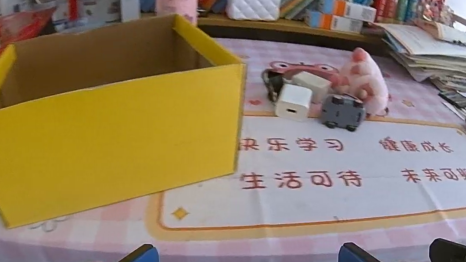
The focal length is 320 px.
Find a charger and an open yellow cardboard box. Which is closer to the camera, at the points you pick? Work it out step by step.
Charger: pixel (292, 102), depth ≈ 41.9 cm
Open yellow cardboard box: pixel (109, 133), depth ≈ 23.3 cm
Depths: 23.3 < 41.9
Closer: open yellow cardboard box
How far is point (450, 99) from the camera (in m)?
0.589
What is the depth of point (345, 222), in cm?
29.4
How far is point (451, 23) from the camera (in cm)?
76.1
